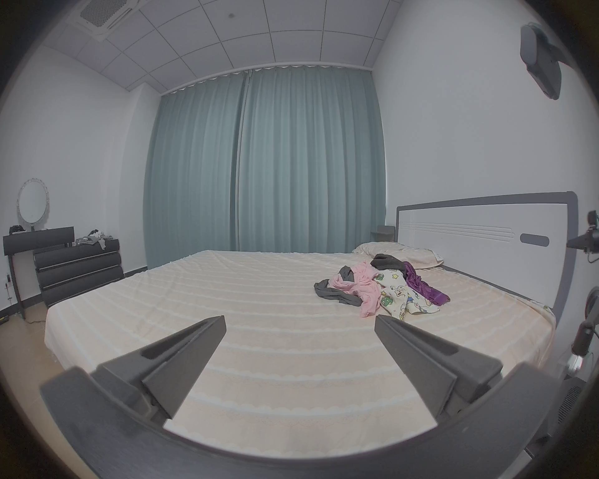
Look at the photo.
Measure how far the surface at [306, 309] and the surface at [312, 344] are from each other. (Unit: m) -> They're about 0.175 m apart.
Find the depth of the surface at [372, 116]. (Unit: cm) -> Estimated at 161.2 cm.
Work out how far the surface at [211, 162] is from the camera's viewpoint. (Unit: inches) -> 67.3 in.
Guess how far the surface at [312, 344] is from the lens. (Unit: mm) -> The surface at [312, 344] sits about 356 mm away.
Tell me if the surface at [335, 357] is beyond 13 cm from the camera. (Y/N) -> Y
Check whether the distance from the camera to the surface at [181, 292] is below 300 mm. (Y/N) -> N
